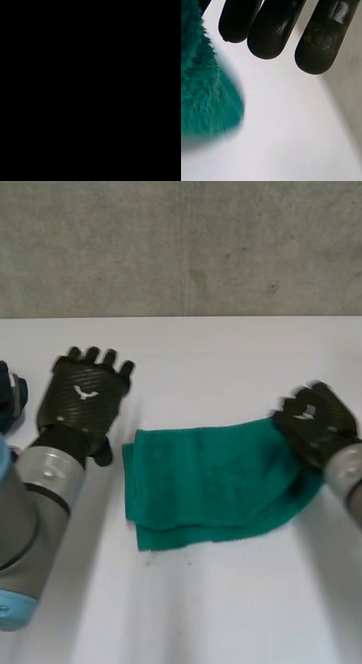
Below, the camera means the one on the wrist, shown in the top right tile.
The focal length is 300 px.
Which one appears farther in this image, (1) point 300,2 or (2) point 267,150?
(2) point 267,150

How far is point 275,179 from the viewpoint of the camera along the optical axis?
1.069 ft

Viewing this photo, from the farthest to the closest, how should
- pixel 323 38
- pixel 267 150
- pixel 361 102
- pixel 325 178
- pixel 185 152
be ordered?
pixel 361 102, pixel 325 178, pixel 267 150, pixel 185 152, pixel 323 38

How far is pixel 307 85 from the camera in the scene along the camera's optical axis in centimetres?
58.4

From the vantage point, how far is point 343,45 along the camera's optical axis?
626 millimetres

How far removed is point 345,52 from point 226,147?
41.8cm

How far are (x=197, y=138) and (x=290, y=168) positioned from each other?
160 millimetres

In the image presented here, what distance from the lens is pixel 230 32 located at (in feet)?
0.426

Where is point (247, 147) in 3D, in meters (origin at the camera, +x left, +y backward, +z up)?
(0.025, -0.303, -0.056)

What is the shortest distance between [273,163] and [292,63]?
0.257 metres

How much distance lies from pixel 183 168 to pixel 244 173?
78 mm

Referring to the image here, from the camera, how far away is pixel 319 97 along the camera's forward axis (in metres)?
0.625

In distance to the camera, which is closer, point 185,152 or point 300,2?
point 300,2

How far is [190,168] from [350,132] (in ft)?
1.533

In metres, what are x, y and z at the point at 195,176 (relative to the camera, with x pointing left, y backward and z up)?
(0.057, -0.224, -0.064)

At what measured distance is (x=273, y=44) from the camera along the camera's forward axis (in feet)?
0.404

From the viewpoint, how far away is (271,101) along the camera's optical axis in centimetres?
39.9

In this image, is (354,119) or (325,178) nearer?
(325,178)

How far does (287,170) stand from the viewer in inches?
14.10

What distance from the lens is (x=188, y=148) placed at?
22.8cm

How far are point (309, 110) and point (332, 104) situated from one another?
0.441 feet

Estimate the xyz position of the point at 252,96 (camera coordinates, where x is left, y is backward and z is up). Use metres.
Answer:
(0.023, -0.358, -0.007)

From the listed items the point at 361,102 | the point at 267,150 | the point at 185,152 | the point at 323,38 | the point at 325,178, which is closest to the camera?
the point at 323,38
